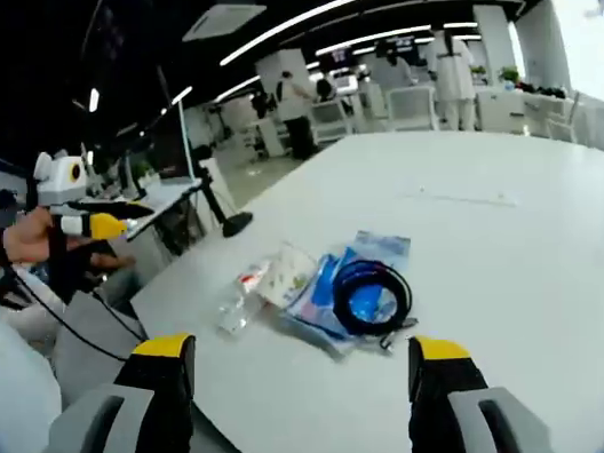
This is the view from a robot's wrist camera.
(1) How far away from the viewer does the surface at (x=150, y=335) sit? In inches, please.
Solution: Close to 14.5 in.
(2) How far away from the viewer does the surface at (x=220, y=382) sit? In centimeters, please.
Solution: Its depth is about 26.3 cm.
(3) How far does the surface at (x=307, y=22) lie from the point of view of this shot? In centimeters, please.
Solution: Depth: 358.7 cm.
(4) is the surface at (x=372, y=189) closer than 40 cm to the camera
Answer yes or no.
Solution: no
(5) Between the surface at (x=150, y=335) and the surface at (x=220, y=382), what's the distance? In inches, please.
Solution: About 8.3 in.
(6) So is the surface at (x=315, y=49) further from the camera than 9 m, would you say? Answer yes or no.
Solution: no
